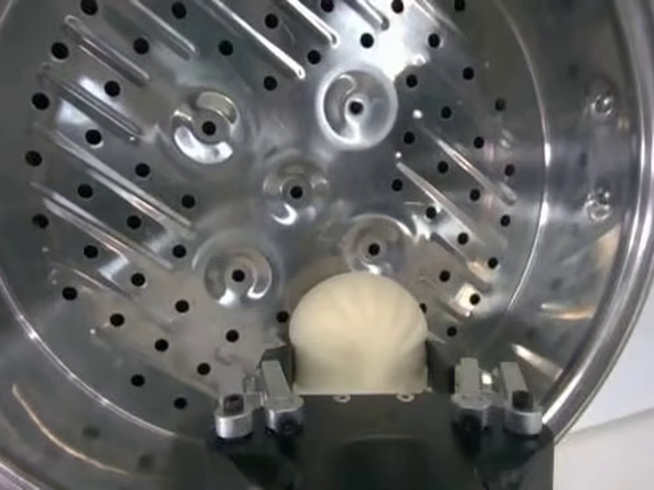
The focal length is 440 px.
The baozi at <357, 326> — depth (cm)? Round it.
22 centimetres

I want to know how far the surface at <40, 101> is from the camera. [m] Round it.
0.20 metres

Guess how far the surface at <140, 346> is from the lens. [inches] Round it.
9 inches

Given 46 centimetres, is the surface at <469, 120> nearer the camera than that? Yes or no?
Yes

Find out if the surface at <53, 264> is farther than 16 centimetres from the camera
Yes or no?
Yes

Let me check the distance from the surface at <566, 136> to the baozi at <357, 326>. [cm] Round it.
15 centimetres

